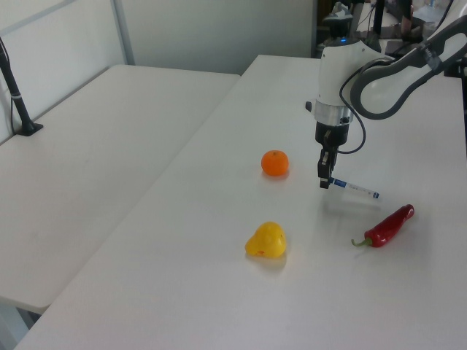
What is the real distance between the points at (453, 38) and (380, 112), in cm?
17.5
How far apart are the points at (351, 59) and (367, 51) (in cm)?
3.8
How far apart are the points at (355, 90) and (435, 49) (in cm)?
15.4
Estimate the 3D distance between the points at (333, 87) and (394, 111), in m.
0.144
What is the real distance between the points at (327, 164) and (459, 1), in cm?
40.8
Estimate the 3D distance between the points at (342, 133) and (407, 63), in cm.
23.4
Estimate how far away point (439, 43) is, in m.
0.789
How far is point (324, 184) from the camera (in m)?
1.088
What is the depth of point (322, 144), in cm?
102.5
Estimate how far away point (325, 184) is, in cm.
108.6
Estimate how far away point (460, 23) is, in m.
0.773
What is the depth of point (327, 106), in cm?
97.0
